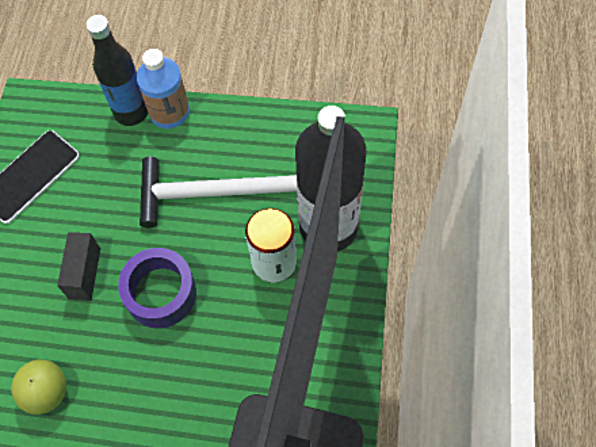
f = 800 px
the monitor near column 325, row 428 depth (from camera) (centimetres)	107.6
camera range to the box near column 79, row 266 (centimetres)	111.9
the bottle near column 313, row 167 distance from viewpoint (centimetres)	96.6
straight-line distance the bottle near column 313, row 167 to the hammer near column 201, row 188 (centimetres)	29.1
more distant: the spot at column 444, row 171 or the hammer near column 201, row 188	spot at column 444, row 171
